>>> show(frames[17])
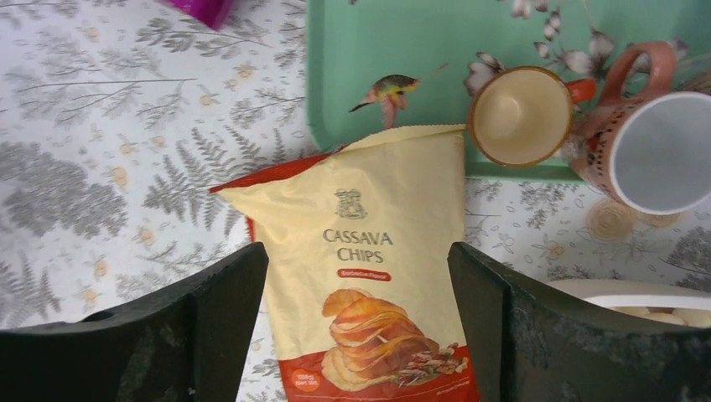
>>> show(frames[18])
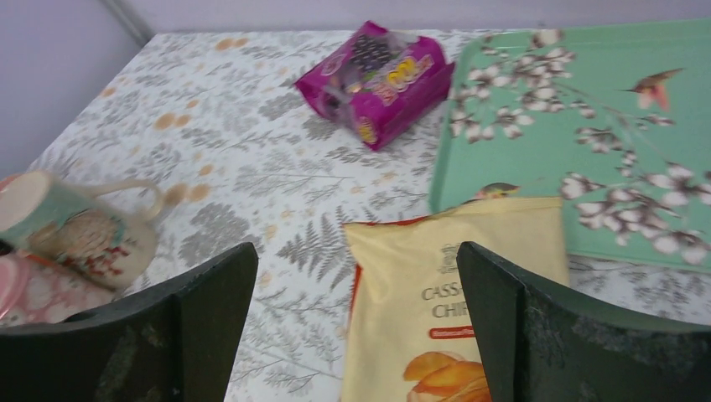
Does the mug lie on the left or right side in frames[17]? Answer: right
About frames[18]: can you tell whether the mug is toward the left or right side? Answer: left
